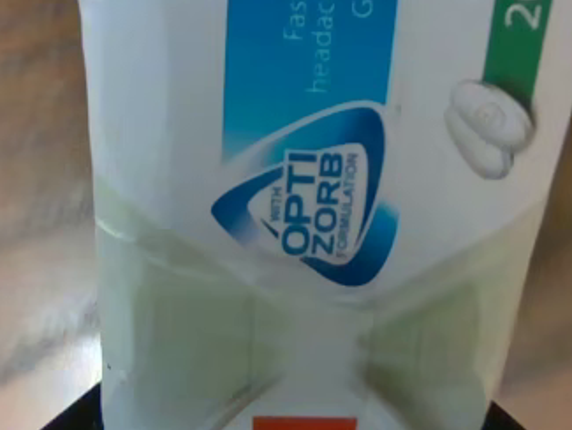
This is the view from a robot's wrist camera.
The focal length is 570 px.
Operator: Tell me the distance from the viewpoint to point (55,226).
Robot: 3.5 inches
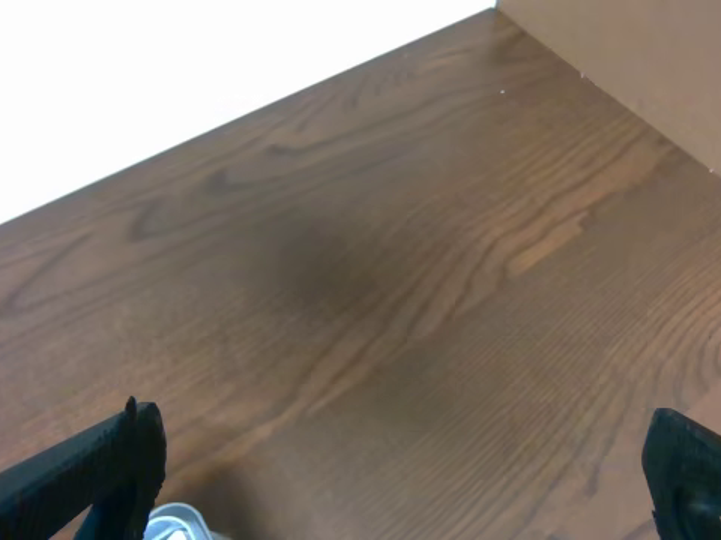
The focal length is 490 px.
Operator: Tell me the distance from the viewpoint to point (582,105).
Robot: 22.9 inches
